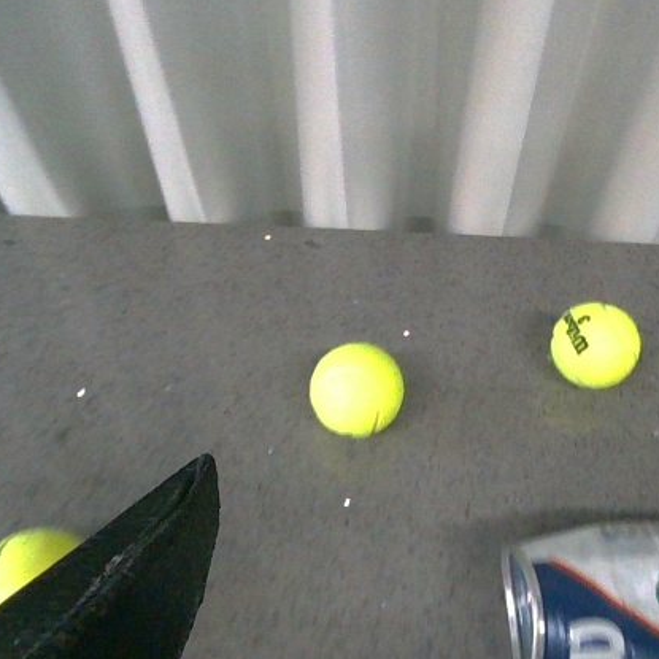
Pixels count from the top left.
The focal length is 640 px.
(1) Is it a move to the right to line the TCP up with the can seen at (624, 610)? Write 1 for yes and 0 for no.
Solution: 1
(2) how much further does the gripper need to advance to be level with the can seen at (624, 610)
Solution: 5.2 in
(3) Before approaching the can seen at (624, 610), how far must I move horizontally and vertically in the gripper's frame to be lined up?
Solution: 3.9 in right / 8.0 in down
